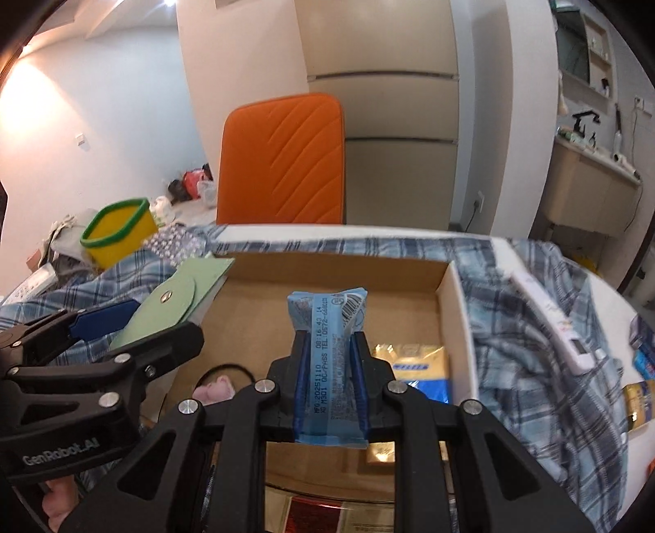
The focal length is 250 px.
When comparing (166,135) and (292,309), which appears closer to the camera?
(292,309)

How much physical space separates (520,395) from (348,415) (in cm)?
15.2

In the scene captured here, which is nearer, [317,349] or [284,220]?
[317,349]

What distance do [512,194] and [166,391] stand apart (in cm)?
125.4

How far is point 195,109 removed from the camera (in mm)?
1223

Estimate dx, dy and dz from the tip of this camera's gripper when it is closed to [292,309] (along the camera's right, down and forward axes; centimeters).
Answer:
(-1.9, -1.8, 0.0)

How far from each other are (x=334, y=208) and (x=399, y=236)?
0.592ft

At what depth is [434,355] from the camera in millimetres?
165

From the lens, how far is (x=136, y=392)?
6.2 centimetres

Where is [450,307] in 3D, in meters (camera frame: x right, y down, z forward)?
(0.100, 0.027, 0.184)

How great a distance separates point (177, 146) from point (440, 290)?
327.9cm

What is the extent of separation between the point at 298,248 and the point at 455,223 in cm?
151.1

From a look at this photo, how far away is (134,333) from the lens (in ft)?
0.39

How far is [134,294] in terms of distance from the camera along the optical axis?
229 millimetres

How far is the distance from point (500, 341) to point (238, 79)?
1635 mm

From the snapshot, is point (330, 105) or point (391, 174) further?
point (391, 174)

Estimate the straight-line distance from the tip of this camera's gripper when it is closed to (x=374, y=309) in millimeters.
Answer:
103

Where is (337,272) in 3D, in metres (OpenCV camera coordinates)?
(0.010, -0.001, 0.235)

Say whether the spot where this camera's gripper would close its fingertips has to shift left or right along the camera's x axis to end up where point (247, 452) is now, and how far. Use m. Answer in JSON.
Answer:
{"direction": "left", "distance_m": 0.021}

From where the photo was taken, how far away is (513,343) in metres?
0.17

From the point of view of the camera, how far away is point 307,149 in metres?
0.44

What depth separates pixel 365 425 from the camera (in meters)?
0.07

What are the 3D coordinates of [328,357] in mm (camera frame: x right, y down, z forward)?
(1, 36, 106)

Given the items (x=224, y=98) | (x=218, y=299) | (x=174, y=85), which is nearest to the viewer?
(x=218, y=299)

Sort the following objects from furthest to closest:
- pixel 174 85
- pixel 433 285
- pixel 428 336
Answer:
pixel 174 85 → pixel 433 285 → pixel 428 336

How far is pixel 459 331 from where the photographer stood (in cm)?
15.8

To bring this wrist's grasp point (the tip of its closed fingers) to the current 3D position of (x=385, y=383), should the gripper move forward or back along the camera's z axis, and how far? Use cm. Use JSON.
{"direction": "back", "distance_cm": 4.6}
